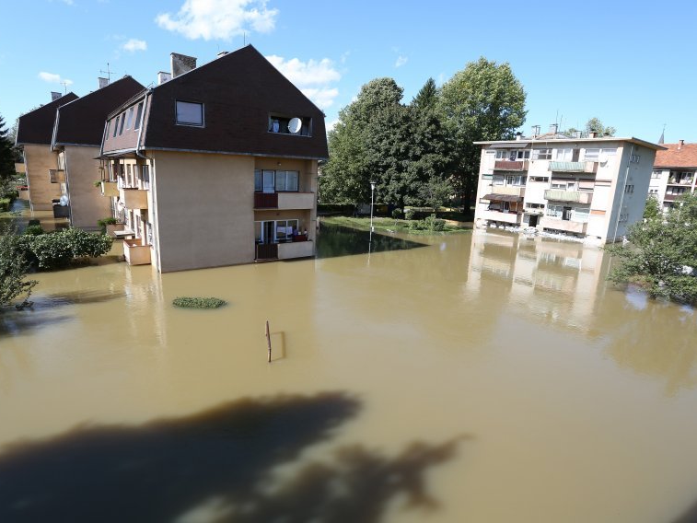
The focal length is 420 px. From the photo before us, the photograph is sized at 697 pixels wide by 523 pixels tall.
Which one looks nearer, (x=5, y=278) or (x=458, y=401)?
(x=458, y=401)

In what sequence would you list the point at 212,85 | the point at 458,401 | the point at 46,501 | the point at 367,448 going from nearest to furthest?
the point at 46,501 → the point at 367,448 → the point at 458,401 → the point at 212,85

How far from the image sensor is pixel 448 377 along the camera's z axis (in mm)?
11750

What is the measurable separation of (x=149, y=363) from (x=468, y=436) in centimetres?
848

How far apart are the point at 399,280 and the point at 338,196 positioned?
2596 centimetres

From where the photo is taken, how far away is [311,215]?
26.1 metres

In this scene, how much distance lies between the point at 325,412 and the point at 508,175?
41.8 meters

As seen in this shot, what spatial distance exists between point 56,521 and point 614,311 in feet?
67.2

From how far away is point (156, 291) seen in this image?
18.0m

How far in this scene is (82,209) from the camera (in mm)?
31190

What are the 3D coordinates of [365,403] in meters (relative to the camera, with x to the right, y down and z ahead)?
(0.42, 3.42, 10.18)

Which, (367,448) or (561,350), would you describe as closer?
(367,448)

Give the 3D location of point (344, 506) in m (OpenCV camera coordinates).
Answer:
(-0.06, 4.07, 7.03)

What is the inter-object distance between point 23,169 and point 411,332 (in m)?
59.4

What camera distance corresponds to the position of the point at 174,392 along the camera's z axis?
1028 centimetres

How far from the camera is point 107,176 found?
29.8 metres

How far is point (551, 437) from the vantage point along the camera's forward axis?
922 cm

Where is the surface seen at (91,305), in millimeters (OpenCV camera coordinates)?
(-9619, 1638, 16040)

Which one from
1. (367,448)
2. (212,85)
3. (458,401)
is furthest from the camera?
(212,85)

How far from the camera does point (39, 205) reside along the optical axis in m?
41.2

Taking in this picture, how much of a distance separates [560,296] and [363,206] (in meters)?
33.6

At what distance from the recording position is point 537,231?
42230 millimetres

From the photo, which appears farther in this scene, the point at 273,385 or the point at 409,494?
the point at 273,385
